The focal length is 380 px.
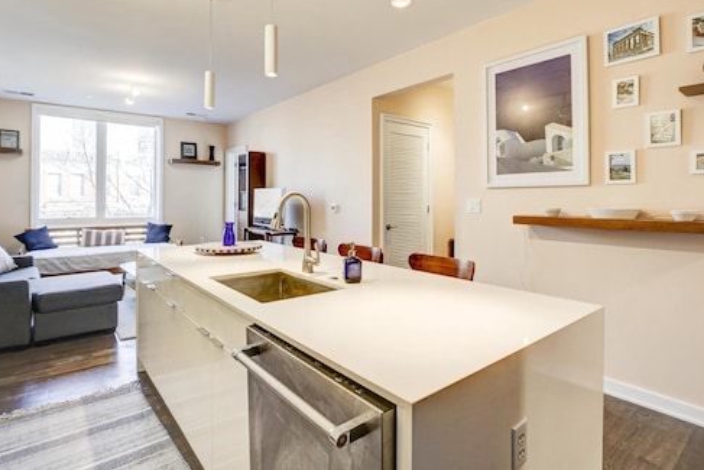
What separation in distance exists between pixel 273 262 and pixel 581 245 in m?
2.02

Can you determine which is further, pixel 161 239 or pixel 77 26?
pixel 161 239

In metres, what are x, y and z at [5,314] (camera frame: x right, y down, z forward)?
(-2.74, 0.62, 3.06)

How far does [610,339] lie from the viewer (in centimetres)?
252

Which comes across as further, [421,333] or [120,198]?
[120,198]

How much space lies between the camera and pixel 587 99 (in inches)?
97.4

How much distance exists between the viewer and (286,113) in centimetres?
545

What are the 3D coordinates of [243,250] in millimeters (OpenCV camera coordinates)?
(-719, 97, 2543)

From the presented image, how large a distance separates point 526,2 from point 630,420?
109 inches

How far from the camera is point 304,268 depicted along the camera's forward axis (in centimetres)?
196

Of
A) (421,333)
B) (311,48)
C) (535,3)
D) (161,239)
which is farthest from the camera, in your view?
(161,239)

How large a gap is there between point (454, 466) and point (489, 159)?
262cm

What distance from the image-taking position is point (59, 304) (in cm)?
328

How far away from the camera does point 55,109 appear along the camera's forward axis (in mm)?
5823

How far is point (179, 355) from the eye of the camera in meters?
1.89

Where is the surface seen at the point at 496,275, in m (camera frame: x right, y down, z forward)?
(1.14, 0.31, 3.08)

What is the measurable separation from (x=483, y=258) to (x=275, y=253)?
1.68 m

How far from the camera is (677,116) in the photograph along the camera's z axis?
2.14m

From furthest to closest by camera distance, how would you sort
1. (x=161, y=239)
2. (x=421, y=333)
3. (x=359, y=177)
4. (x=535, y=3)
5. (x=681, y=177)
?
(x=161, y=239) → (x=359, y=177) → (x=535, y=3) → (x=681, y=177) → (x=421, y=333)

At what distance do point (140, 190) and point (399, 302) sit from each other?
6.74m

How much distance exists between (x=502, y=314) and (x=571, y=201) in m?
1.77

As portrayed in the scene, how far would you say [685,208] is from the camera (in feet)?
7.12

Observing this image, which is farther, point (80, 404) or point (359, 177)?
point (359, 177)
